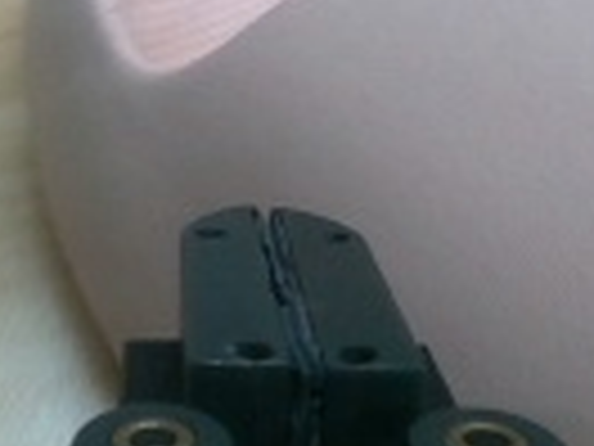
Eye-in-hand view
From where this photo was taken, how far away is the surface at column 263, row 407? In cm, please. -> 8.0
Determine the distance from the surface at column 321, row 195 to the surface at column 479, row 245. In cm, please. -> 1.7
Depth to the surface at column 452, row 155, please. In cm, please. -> 10.4
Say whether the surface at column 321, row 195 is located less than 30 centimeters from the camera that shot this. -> yes
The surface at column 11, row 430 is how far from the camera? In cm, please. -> 13.4
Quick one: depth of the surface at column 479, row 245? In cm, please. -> 10.0
